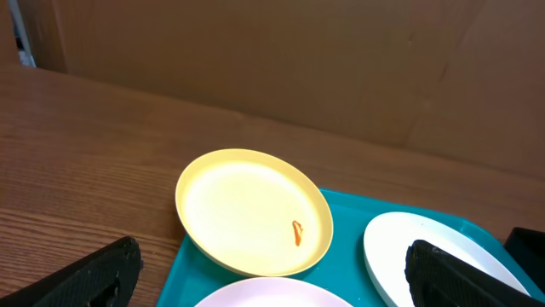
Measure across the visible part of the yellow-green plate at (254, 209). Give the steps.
Actual span ≈ 17.9 cm
Edges: (180, 177), (326, 250)
Span in the image = sqrt((326 - 180)^2 + (250 - 177)^2) = 163 px
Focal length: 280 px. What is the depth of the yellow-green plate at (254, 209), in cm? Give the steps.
Depth = focal length * actual span / span in the image = 280 * 17.9 / 163 = 30.7 cm
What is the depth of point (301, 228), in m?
0.33
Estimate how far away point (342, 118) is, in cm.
61.4
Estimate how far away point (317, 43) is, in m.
0.53
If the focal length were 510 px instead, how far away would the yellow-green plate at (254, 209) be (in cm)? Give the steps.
Depth = focal length * actual span / span in the image = 510 * 17.9 / 163 = 56.0 cm
